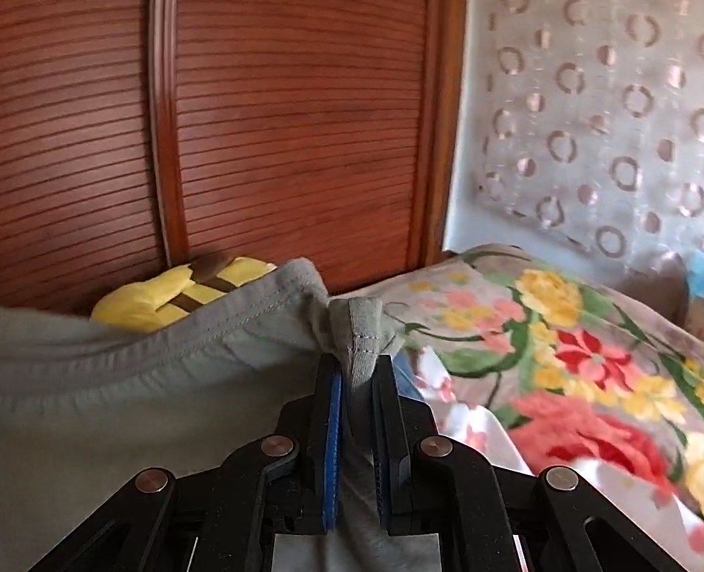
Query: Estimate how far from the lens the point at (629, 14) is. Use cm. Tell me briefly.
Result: The point at (629, 14) lies at roughly 107.3 cm from the camera.
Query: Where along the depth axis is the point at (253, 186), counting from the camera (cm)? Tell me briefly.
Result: The distance from the camera to the point at (253, 186) is 78.9 cm.
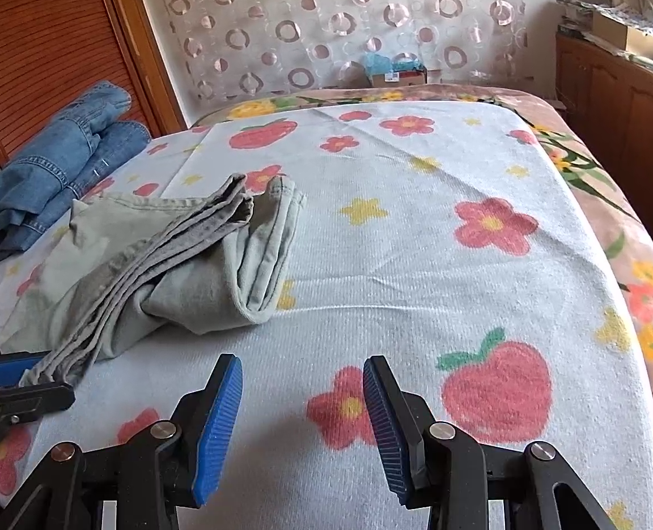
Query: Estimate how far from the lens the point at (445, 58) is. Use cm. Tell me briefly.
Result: The point at (445, 58) lies at roughly 160.5 cm from the camera.
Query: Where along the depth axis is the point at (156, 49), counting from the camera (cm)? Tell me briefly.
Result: The distance from the camera to the point at (156, 49) is 177.1 cm.
